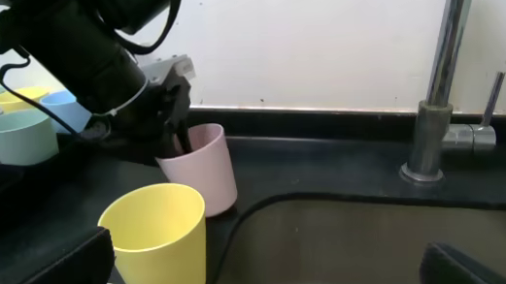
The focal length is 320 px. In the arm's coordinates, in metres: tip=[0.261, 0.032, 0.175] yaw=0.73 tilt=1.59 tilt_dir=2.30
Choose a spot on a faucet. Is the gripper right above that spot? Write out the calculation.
Faucet: at (440, 88)
Where the gripper would land: below the image
Error right in the image ≈ 0.186 m
Error up in the image ≈ 0.269 m
Image right, in the arm's axes = (cos(yaw), sin(yaw)) = (cos(0.73), sin(0.73)) = (0.745, 0.667)
Image up, in the arm's axes = (-sin(yaw), cos(yaw)) = (-0.667, 0.745)
Move = error right × image right + error up × image up = 0.186 × (0.745, 0.667) + 0.269 × (-0.667, 0.745) = (-0.041, 0.324) m
Goal = tip + move = (0.261, 0.032) + (-0.041, 0.324) = (0.220, 0.356) m
Distance to move = √((-0.041)² + 0.324²) = 0.327 m
Lined up (within 0.02 m)? 0.327 ≥ 0.02, so no
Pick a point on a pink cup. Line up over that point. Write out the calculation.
Pink cup: at (206, 172)
Where the gripper would land: below the image
Error right in the image ≈ -0.068 m
Error up in the image ≈ 0.186 m
Image right, in the arm's axes = (cos(yaw), sin(yaw)) = (cos(0.73), sin(0.73)) = (0.745, 0.667)
Image up, in the arm's axes = (-sin(yaw), cos(yaw)) = (-0.667, 0.745)
Move = error right × image right + error up × image up = -0.068 × (0.745, 0.667) + 0.186 × (-0.667, 0.745) = (-0.175, 0.093) m
Goal = tip + move = (0.261, 0.032) + (-0.175, 0.093) = (0.086, 0.125) m
Distance to move = √((-0.175)² + 0.093²) = 0.198 m
Lined up before moving (within 0.02 m)? 0.198 ≥ 0.02, so no
